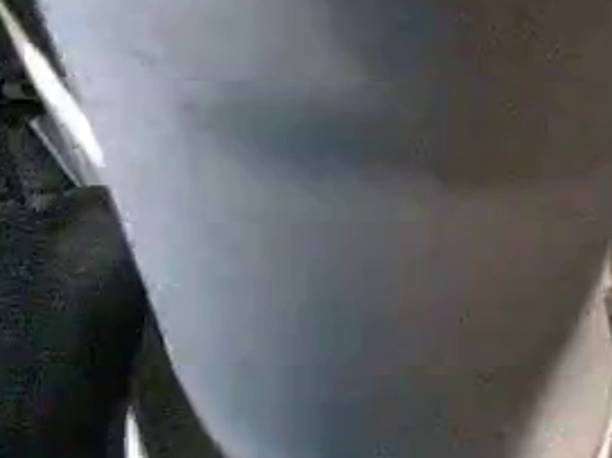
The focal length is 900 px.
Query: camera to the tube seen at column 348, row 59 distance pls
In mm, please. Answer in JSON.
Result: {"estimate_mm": 51}
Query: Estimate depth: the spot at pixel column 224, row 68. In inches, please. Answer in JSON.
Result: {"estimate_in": 2.1}
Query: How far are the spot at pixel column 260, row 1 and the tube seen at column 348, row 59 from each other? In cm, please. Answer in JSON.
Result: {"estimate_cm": 0.6}
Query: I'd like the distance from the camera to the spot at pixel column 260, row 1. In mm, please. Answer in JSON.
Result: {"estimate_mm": 49}
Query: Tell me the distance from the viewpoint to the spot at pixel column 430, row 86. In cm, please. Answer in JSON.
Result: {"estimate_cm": 5.2}
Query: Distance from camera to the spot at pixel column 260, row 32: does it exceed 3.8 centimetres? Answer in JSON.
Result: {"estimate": true}
